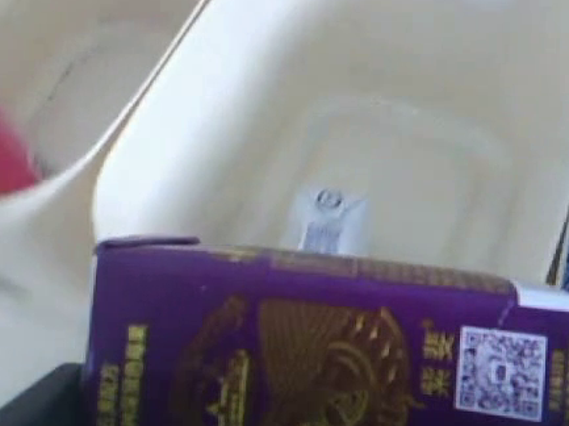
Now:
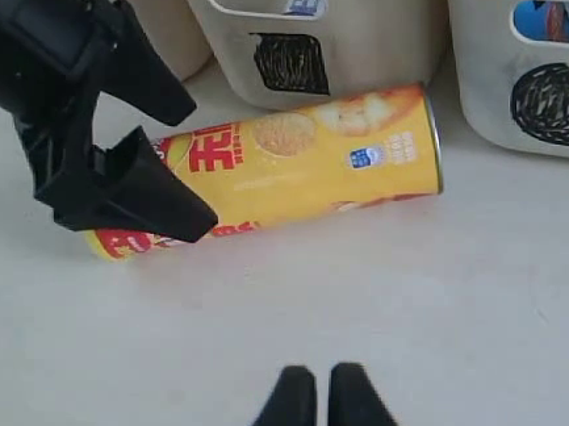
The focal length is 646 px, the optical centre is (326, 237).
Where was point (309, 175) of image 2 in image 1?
out of view
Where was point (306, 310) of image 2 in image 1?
out of view
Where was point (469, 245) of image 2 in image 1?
out of view
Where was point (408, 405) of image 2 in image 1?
out of view
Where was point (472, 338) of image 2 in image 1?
out of view
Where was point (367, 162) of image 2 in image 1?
out of view
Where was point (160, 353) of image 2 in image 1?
out of view
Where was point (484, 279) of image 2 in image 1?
out of view
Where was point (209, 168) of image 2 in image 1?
out of view
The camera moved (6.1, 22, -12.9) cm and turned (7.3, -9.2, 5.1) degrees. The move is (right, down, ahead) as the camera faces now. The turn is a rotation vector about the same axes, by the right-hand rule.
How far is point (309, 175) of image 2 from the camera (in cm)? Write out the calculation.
Same point in image 1: out of view, so can't triangulate
Estimated depth ~ 37.0 cm
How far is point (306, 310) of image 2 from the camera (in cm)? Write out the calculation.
Same point in image 1: out of view, so can't triangulate
Estimated depth ~ 37.6 cm
